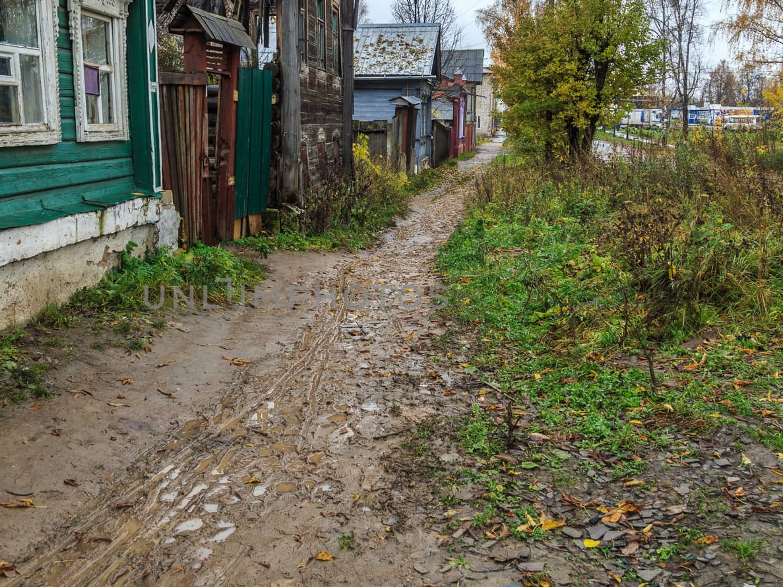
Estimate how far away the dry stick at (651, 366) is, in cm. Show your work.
Edges: (647, 350), (656, 387)
True size: about 26.0 cm
Apparent size = sqrt((656 - 647)^2 + (387 - 350)^2) = 38 px
Focal length: about 780 px
Distance from the camera = focal length * true size / apparent size = 780 * 26.0 / 38 = 533.7 cm
